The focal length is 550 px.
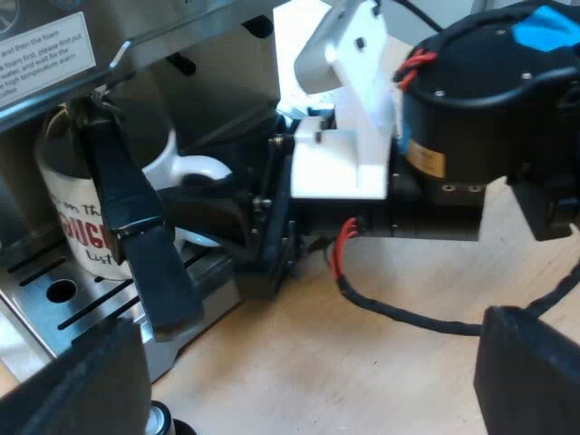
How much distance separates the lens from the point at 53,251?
390 millimetres

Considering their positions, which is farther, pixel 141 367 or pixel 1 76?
pixel 1 76

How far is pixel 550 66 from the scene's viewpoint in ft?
0.744

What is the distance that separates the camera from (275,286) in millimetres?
273

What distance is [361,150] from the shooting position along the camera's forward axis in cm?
28.3

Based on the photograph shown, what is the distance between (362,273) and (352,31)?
23.6 centimetres

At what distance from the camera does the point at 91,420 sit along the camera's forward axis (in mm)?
92

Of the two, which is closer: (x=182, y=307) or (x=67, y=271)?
(x=182, y=307)

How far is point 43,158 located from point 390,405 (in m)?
0.277

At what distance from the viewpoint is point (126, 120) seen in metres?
0.346

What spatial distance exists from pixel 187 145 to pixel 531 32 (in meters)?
0.298

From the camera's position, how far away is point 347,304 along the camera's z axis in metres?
0.443

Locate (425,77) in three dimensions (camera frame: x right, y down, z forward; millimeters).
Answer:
(57, -69, 246)

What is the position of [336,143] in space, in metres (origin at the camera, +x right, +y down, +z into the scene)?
(0.021, -0.048, 0.298)

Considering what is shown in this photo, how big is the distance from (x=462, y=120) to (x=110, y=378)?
0.616 ft

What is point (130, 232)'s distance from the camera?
225 millimetres

